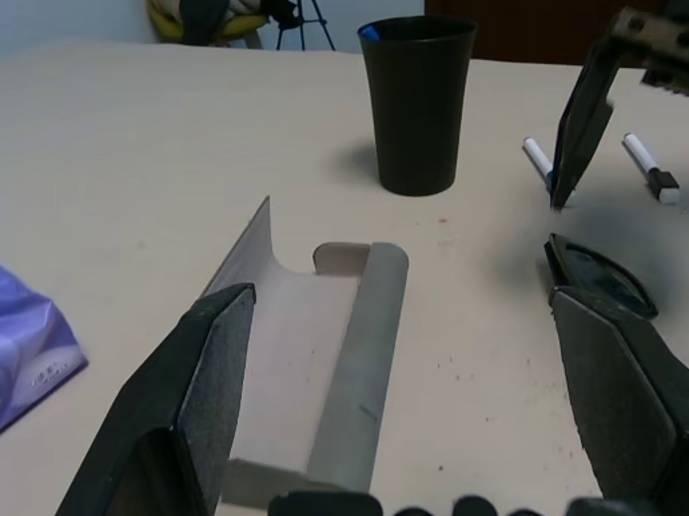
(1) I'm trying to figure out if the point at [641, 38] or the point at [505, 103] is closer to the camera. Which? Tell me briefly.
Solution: The point at [641, 38] is closer to the camera.
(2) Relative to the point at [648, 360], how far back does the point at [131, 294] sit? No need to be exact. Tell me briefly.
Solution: Roughly 239 mm farther from the camera.
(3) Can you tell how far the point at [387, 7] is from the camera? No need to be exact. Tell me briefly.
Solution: I'd say 2187 mm.
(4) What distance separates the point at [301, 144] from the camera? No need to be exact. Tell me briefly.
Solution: I'd say 492 mm.
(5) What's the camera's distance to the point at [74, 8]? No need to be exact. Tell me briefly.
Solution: Close to 1473 mm.
